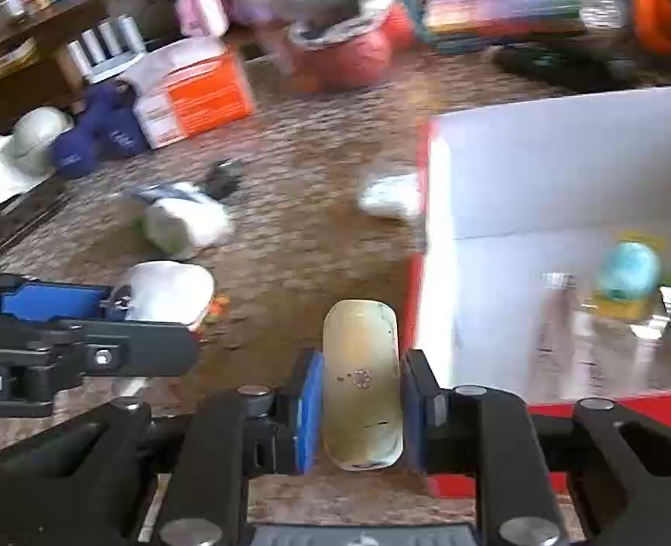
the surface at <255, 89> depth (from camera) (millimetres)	723
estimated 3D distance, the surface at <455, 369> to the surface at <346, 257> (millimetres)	142
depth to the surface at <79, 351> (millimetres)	147
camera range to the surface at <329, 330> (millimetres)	152
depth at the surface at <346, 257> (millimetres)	455
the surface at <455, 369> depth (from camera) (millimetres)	352
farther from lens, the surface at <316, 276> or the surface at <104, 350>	surface at <316, 276>
